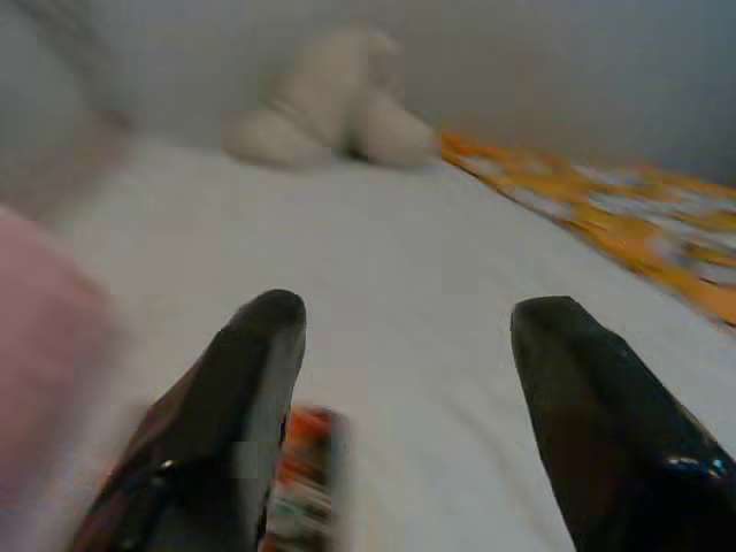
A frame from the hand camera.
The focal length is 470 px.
Q1. What is the true 3D distance from pixel (558, 198) to pixel (415, 354)? No need to be exact.
A1. About 721 millimeters.

Q2. How much further from the camera does pixel (628, 261) appear to be than pixel (8, 349)? No need to be exact.
A2. About 478 millimeters.

Q3. Report the depth value at pixel (558, 198). No need to be exact.
A3. About 1020 millimeters.

Q4. Can you tell me which is farther away, pixel (516, 270) or pixel (581, 227)?
A4. Pixel (581, 227).

Q5. Relative to the camera, is pixel (415, 354) nearer than pixel (385, 508)?
A5. No.

Q6. What's the 3D distance pixel (628, 261) to pixel (516, 270)? No need to be exact.
A6. About 214 millimeters.

